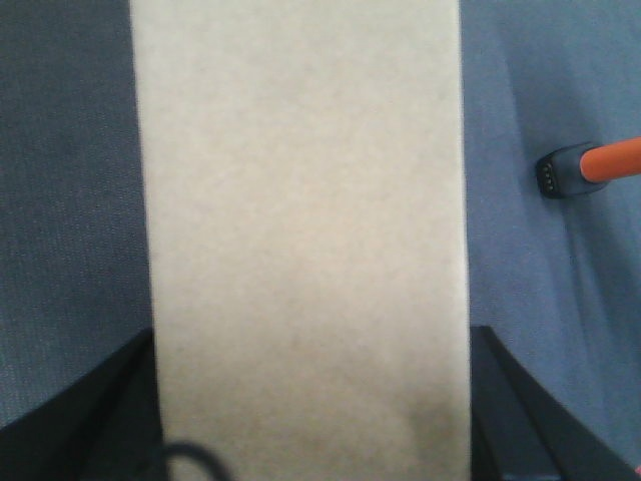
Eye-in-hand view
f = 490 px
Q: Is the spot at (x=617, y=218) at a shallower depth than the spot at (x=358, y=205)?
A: no
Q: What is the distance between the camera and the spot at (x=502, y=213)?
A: approximately 40.9 cm
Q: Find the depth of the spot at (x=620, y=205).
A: approximately 48.0 cm
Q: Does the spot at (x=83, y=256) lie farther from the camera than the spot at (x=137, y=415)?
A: yes
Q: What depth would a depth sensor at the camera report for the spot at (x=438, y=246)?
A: approximately 7.9 cm
